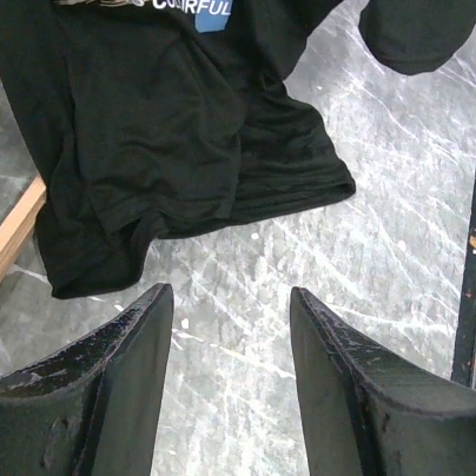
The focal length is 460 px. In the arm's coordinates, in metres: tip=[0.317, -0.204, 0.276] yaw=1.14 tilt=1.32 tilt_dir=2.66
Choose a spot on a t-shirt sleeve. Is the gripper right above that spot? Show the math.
T-shirt sleeve: at (429, 0)
Going straight down, the gripper lands at: (187, 396)
Error right in the picture ≈ 0.159 m
Error up in the picture ≈ 0.271 m
Picture right, in the arm's axes = (cos(yaw), sin(yaw)) = (cos(1.14), sin(1.14)) = (0.418, 0.909)
Picture up, in the arm's axes = (-sin(yaw), cos(yaw)) = (-0.909, 0.418)
Move = error right × picture right + error up × picture up = 0.159 × (0.418, 0.909) + 0.271 × (-0.909, 0.418) = (-0.180, 0.258) m
Goal = tip + move = (0.317, -0.204) + (-0.180, 0.258) = (0.137, 0.054) m
Length of the move = √((-0.180)² + 0.258²) = 0.315 m
Lined up (within 0.02 m)? 0.315 ≥ 0.02, so no
